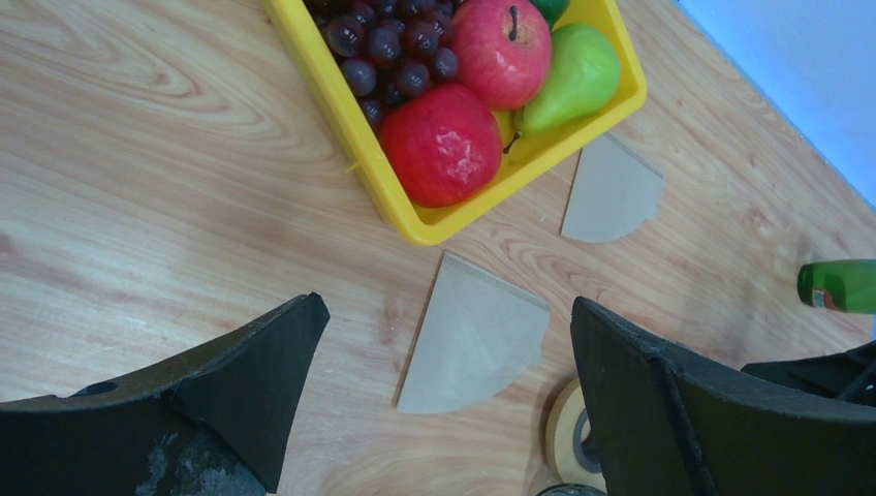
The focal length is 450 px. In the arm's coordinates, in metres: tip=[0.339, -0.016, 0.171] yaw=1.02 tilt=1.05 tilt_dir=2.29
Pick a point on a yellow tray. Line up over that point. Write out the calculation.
Yellow tray: at (427, 226)
Where the gripper would land: (326, 296)
Offset right in the image ≈ 0.043 m
Offset up in the image ≈ 0.041 m
Image right, in the arm's axes = (cos(yaw), sin(yaw)) = (cos(1.02), sin(1.02)) = (0.523, 0.852)
Image up, in the arm's axes = (-sin(yaw), cos(yaw)) = (-0.852, 0.523)
Move = offset right × image right + offset up × image up = 0.043 × (0.523, 0.852) + 0.041 × (-0.852, 0.523) = (-0.012, 0.058) m
Goal = tip + move = (0.339, -0.016) + (-0.012, 0.058) = (0.327, 0.042) m
Distance to move = √((-0.012)² + 0.058²) = 0.059 m
Already lined up (within 0.02 m)? 0.059 ≥ 0.02, so no
